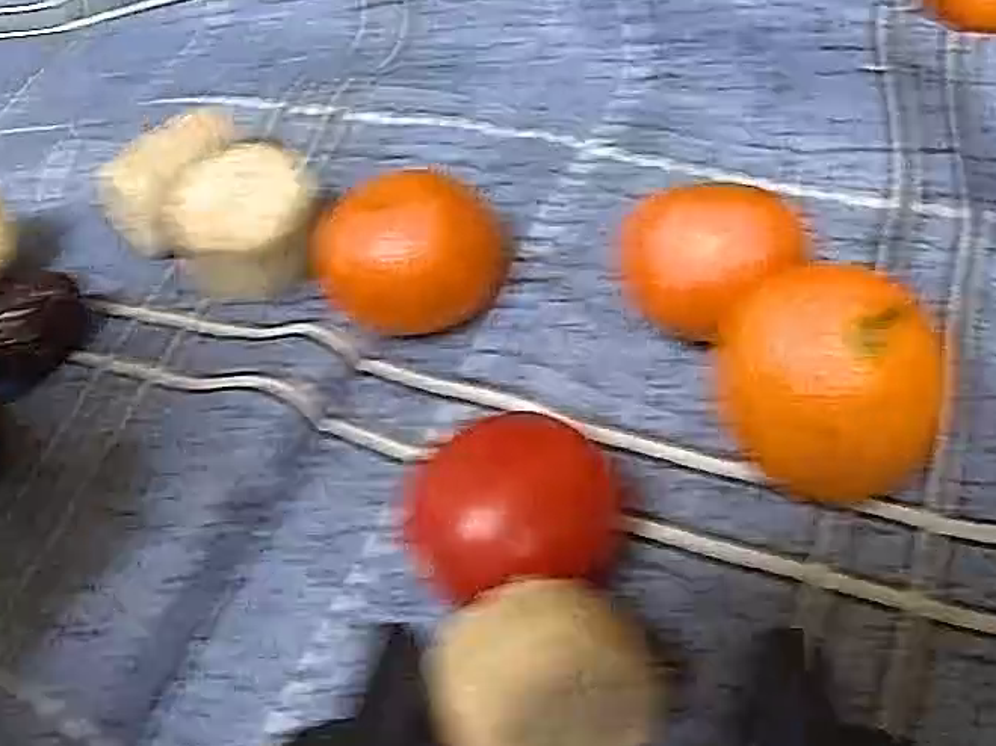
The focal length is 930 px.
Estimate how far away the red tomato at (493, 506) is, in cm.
12.9
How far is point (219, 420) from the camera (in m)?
0.169
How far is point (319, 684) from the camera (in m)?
0.135
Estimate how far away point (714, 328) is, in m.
0.153
